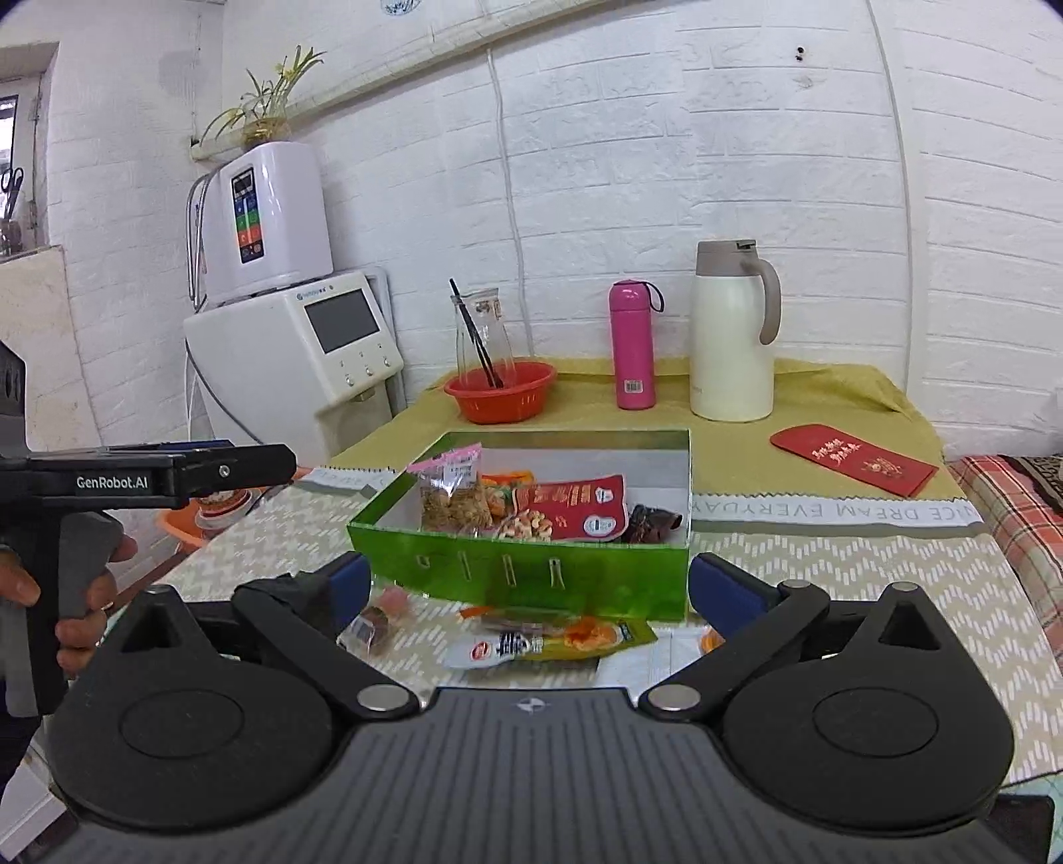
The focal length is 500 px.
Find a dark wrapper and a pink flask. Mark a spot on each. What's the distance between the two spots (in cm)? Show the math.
Dark wrapper: at (655, 519), depth ≈ 42.8 cm
Pink flask: at (633, 346), depth ≈ 74.2 cm
Gap across the image ≈ 21.3 cm
Depth gap = 74.2 - 42.8 = 31.4 cm
Distance = sqrt(gap across the image^2 + depth gap^2) = sqrt(21.3^2 + 31.4^2) = 37.9 cm
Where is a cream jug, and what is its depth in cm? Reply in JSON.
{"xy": [731, 339], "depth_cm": 64.0}
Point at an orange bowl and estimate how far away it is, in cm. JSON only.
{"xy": [502, 393], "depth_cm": 73.6}
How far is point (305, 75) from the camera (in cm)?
80.1
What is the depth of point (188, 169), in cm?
89.4
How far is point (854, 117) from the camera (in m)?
0.528
